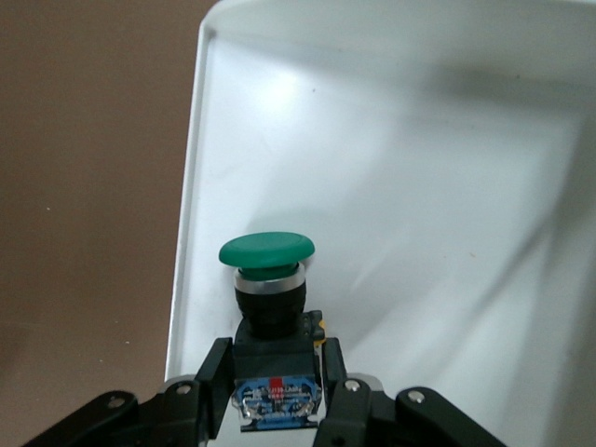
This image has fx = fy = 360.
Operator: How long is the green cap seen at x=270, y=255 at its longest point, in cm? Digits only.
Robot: 3.7
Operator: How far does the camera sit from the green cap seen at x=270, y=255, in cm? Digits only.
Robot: 14.3
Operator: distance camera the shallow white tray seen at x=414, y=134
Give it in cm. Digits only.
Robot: 19.3
